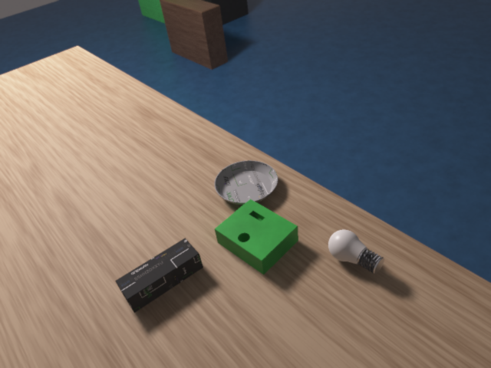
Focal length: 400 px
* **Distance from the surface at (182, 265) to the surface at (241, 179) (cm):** 21.4 centimetres
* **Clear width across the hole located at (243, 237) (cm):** 1.7 centimetres
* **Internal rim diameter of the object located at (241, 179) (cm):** 10.6 centimetres
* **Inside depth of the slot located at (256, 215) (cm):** 1.0 centimetres
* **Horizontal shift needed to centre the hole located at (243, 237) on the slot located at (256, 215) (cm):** 4.5 centimetres
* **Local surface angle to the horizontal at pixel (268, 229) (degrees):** 0°
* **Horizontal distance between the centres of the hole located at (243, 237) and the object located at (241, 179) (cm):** 13.9 centimetres
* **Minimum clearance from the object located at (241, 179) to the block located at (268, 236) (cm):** 0.8 centimetres
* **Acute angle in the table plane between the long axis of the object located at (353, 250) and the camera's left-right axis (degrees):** 45°
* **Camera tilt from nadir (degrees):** 49°
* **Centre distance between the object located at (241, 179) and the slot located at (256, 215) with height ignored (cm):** 10.1 centimetres
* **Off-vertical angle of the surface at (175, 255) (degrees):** 90°
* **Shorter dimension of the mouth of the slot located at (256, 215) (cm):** 1.0 centimetres
